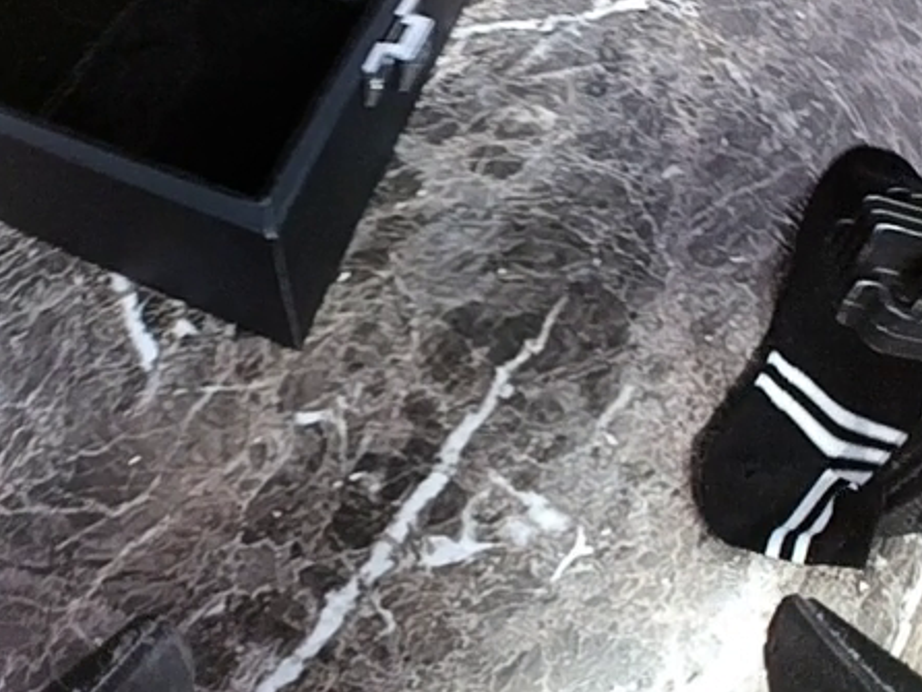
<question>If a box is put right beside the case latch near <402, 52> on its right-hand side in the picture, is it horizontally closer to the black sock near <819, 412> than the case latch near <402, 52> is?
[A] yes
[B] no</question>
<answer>[A]</answer>
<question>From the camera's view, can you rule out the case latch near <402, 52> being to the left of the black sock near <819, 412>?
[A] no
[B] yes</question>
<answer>[A]</answer>
